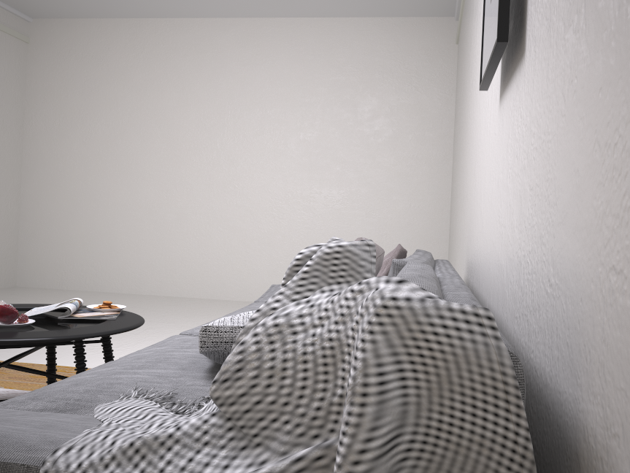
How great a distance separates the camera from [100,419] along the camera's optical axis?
1245mm

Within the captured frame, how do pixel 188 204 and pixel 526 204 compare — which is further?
pixel 188 204

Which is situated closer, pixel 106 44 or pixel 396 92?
pixel 396 92

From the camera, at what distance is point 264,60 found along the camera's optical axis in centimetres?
730

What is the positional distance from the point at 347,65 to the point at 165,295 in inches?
132

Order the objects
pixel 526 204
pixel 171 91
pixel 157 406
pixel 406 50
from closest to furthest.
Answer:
pixel 157 406 < pixel 526 204 < pixel 406 50 < pixel 171 91

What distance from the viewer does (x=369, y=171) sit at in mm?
7099

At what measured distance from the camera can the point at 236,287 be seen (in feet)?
24.2

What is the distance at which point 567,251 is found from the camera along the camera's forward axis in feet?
3.31

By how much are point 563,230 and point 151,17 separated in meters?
7.33

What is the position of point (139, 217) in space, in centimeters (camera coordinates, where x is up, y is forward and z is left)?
(22, 757, 204)

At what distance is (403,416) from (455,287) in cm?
97

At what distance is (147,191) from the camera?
7551 millimetres

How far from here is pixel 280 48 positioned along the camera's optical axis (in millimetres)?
7266

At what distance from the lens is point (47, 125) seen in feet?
25.5

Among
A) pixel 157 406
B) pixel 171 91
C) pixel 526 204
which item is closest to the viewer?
pixel 157 406

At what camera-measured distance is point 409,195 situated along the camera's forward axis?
23.0 feet

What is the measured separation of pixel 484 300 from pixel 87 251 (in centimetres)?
623

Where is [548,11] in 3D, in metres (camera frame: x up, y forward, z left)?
(0.45, 1.28, -0.47)

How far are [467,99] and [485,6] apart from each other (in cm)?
226

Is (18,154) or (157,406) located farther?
(18,154)

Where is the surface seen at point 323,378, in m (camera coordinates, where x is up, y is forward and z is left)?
(-0.20, 0.91, -0.01)

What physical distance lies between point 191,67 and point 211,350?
6.32 meters
